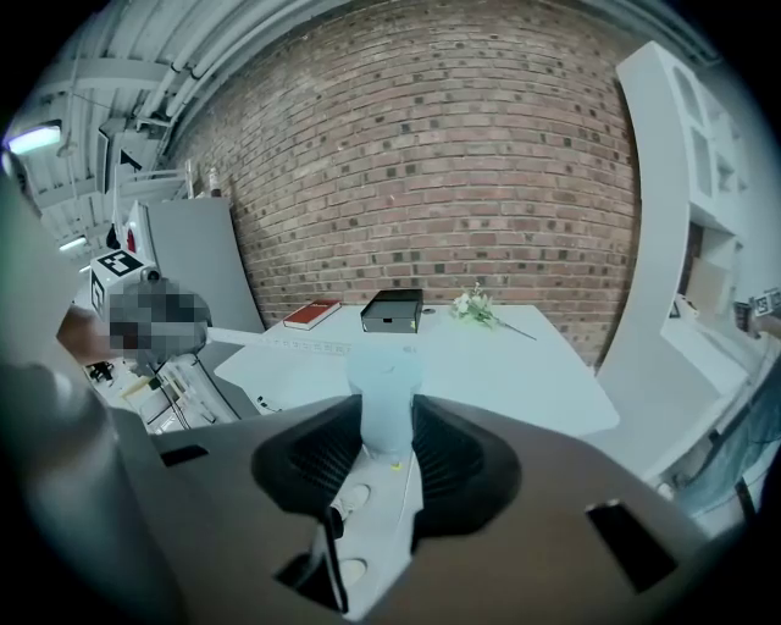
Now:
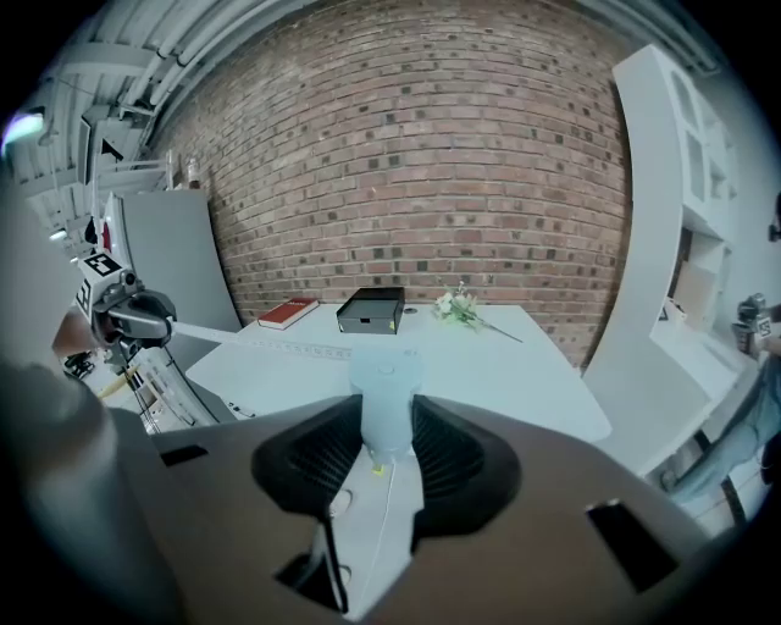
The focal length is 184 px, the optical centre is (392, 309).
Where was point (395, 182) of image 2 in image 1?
[413, 189]
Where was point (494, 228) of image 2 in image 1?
[508, 231]
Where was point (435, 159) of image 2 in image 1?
[449, 166]
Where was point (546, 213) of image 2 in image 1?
[557, 214]
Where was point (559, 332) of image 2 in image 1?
[573, 331]
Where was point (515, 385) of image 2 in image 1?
[529, 378]
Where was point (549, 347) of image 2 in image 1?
[563, 345]
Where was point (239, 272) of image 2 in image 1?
[262, 276]
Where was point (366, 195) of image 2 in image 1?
[385, 203]
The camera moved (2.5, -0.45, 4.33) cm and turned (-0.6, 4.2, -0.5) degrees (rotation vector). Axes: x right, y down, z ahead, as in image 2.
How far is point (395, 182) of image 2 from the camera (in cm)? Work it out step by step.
Same point in image 1: (413, 189)
Lens distortion: too large to triangulate
Estimated depth: about 61.0 cm
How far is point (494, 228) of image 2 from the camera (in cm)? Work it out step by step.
Same point in image 1: (508, 231)
Lens distortion: too large to triangulate
Estimated depth: about 61.1 cm
